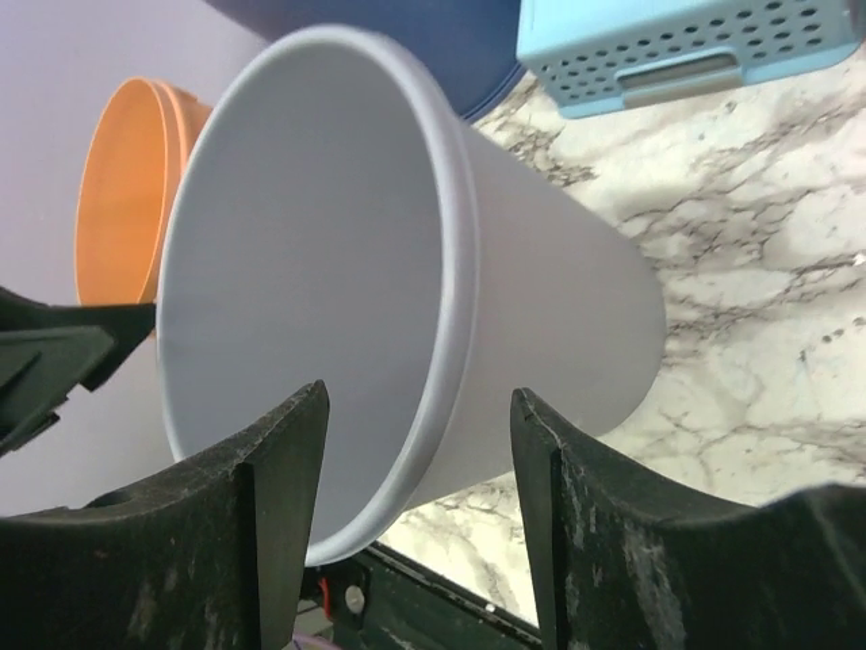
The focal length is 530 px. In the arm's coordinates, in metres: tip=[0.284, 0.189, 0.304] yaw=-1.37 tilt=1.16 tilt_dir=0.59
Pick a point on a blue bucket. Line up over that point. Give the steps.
Blue bucket: at (464, 39)
Going straight down, the gripper lands at: (714, 398)
Offset right in the picture ~ -0.145 m
Offset up in the picture ~ 0.303 m
Picture right, in the arm's axes = (cos(yaw), sin(yaw)) = (cos(-1.37), sin(-1.37)) = (0.199, -0.980)
Picture up, in the arm's axes = (-sin(yaw), cos(yaw)) = (0.980, 0.199)
Move = offset right * picture right + offset up * picture up = -0.145 * (0.199, -0.980) + 0.303 * (0.980, 0.199) = (0.268, 0.202) m
Target = tip + move = (0.284, 0.189) + (0.268, 0.202) = (0.552, 0.391) m
Length of the move = sqrt(0.268**2 + 0.202**2) = 0.336 m
Already lined up (within 0.02 m)? 0.336 >= 0.02, so no
